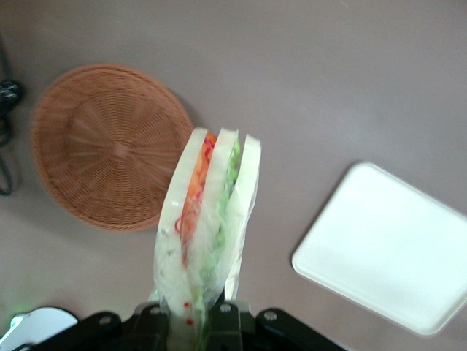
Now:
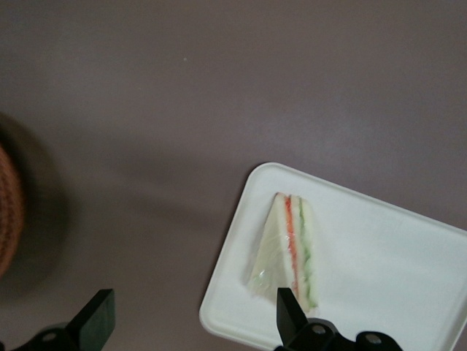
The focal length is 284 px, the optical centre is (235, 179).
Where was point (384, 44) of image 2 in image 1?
out of view
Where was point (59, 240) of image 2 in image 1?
hidden
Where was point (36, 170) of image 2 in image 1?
hidden
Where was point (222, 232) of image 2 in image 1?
[319, 206]
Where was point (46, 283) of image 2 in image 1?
hidden
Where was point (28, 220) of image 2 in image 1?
hidden
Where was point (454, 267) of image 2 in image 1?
out of view
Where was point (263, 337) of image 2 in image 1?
[330, 281]
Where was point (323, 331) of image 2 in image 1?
on the gripper
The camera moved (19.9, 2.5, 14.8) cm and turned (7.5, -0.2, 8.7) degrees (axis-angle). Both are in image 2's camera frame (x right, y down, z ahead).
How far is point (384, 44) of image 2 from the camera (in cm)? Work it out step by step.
In image 1: out of view, so can't triangulate
Estimated depth ≈ 37.5 cm
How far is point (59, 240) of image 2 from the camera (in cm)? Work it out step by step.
In image 1: hidden, so can't triangulate
Estimated depth ≈ 39.8 cm
